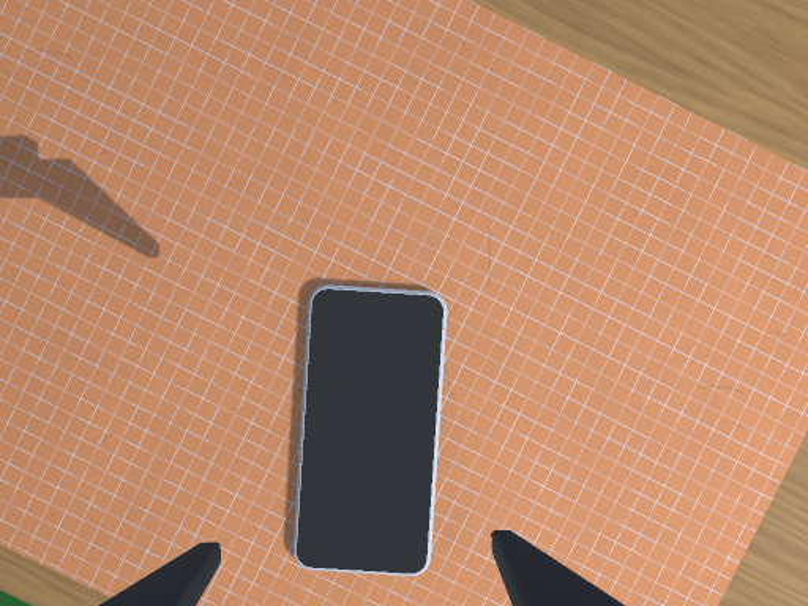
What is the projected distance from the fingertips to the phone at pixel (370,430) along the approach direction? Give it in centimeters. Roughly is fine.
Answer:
Approx. 14 centimeters
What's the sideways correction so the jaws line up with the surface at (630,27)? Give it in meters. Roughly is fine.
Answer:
Right 0.13 meters
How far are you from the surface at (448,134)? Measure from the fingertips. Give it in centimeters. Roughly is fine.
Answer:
Approx. 21 centimeters
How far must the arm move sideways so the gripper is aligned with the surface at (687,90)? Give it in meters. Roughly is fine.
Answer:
Right 0.16 meters
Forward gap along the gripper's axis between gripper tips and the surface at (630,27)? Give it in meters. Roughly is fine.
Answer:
Approx. 0.15 meters
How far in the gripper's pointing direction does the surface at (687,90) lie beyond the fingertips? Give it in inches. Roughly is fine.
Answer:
Approx. 6 inches
